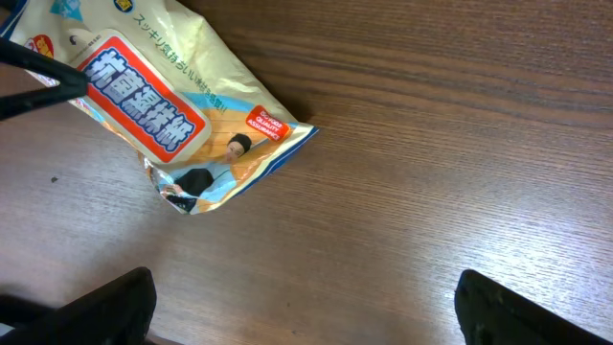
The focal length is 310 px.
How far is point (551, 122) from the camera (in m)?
0.200
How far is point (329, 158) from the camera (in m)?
0.245
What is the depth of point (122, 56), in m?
0.211
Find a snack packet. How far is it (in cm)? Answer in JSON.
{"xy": [177, 97], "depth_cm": 22.7}
